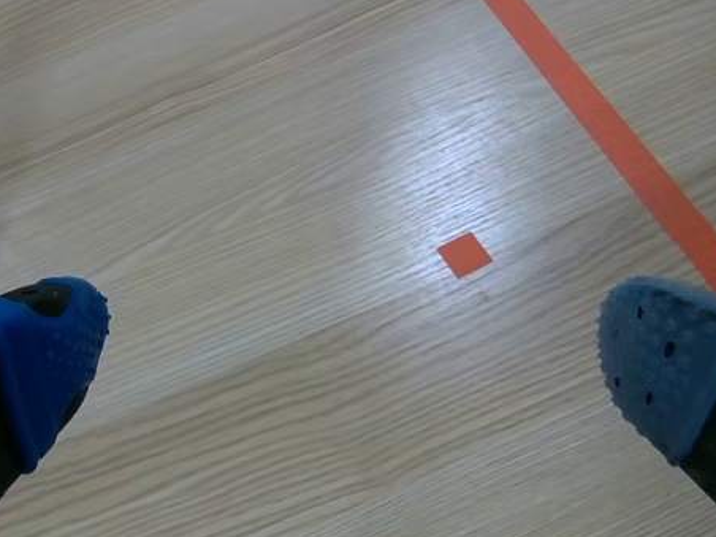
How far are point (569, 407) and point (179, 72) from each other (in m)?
0.29

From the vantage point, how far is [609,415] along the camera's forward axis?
281 mm

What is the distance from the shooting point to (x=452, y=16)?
0.38 meters

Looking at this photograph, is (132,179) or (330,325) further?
(132,179)

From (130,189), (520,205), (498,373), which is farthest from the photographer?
(130,189)

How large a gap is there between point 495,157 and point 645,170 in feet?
0.24

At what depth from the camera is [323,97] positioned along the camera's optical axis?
36.4 cm

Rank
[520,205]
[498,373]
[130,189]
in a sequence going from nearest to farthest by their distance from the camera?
1. [498,373]
2. [520,205]
3. [130,189]

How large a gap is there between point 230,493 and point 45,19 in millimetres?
345

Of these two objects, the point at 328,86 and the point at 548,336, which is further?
the point at 328,86

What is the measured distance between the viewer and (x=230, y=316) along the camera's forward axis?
1.034ft

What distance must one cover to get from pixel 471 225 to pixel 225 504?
0.18m

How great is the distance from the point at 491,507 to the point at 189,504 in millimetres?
135

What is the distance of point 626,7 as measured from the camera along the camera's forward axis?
0.37 m

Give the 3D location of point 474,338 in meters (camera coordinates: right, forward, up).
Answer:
(0.055, 0.300, -0.033)

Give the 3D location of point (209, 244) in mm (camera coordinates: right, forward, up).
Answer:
(-80, 333, 13)

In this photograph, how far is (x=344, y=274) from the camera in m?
0.32

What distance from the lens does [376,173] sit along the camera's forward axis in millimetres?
340

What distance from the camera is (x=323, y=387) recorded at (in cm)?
29.7

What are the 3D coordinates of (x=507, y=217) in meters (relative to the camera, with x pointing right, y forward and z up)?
(0.075, 0.322, 0.026)

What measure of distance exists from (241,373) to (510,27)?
24.9cm

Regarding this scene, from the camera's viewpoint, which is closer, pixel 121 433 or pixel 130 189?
pixel 121 433

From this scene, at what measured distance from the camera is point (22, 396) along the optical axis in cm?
8.7
